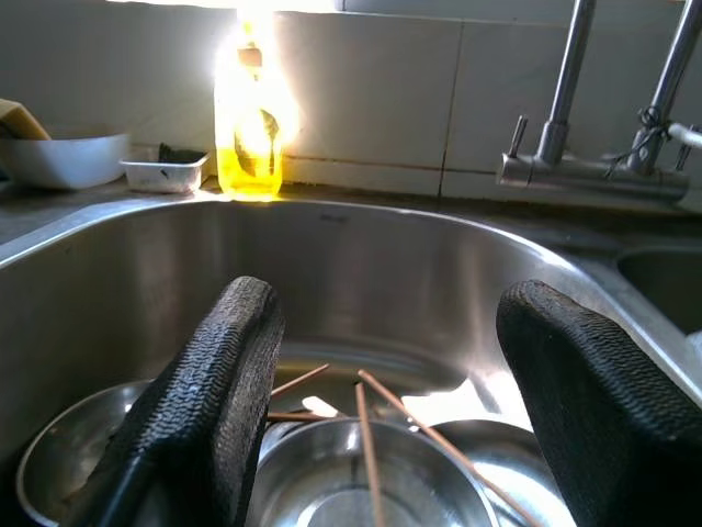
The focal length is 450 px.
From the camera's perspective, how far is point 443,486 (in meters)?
0.324

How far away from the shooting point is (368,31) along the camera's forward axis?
0.489 meters

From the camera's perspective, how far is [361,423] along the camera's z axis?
355mm

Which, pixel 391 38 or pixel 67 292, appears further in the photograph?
pixel 391 38

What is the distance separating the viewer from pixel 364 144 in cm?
53.4

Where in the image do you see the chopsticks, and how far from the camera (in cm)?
(366, 449), 34.8 cm

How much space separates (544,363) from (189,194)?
47.8 cm

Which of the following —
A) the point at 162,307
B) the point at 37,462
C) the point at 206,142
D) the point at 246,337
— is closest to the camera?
the point at 246,337

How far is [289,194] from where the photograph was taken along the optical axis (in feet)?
1.723

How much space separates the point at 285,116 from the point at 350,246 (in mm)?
173

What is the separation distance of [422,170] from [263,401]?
1.591 ft

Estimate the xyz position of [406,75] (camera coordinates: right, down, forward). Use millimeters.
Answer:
(60, -207, 500)

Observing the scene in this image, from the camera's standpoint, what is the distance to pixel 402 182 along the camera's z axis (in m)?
0.546

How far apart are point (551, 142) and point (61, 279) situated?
44.0 centimetres

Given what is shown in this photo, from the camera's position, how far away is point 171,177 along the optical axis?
1.611 feet

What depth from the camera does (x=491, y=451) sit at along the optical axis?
1.124 feet

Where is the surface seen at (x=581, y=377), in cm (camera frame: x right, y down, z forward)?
(3.6, 1.8, 7.0)
